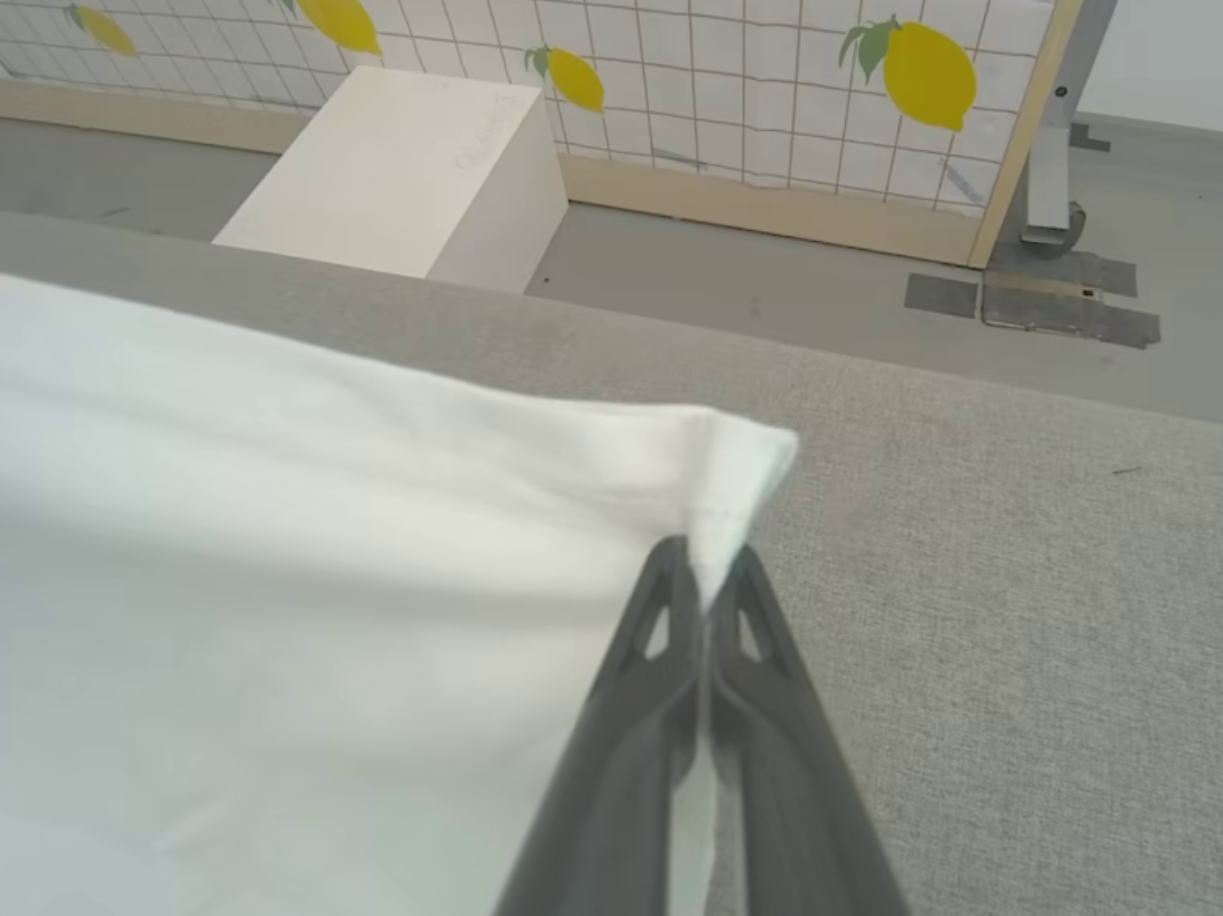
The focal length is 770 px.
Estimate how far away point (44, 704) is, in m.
0.220
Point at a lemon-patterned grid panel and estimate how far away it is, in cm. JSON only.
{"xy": [688, 36], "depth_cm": 69.0}
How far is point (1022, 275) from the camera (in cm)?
78.6
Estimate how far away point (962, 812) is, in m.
0.221
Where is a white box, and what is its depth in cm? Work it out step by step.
Location: (410, 178)
Edge pixels: (285, 151), (567, 197)
Apparent span = sqrt((567 - 285)**2 + (197 - 151)**2) = 286 px
True span ~ 29.0 cm
Distance from the camera = focal length * true span / apparent span = 770 * 29.0 / 286 = 78.1 cm
